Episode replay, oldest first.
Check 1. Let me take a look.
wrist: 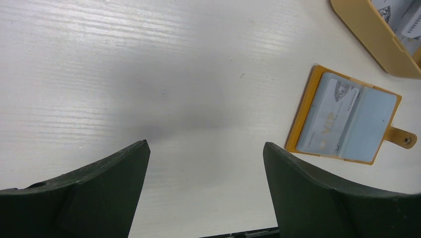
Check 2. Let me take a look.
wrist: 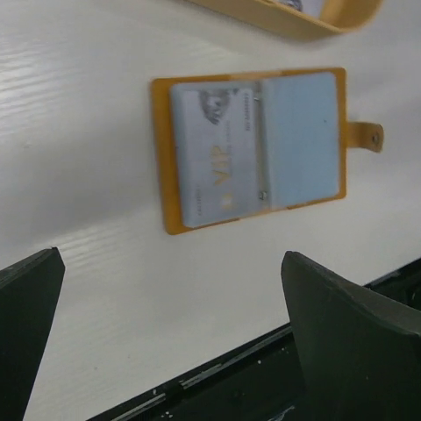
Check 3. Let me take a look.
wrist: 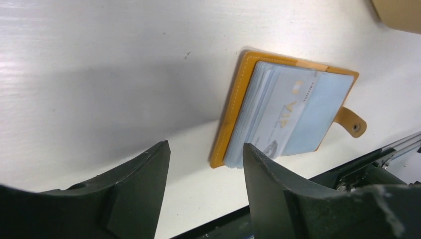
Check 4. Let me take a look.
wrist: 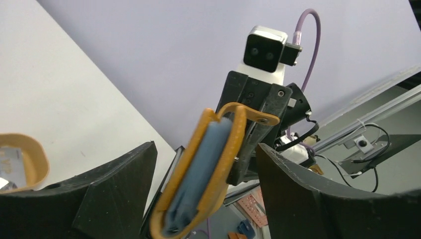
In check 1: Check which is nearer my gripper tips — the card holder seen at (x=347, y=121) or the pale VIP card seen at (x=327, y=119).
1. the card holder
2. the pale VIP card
2.
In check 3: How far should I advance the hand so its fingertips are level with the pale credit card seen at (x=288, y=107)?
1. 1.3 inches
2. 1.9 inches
2.
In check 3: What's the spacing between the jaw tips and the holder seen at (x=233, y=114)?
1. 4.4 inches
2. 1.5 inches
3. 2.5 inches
2.
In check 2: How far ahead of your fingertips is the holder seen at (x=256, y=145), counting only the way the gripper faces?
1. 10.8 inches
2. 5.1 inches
2.
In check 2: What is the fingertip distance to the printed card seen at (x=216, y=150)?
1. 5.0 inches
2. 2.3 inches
1.
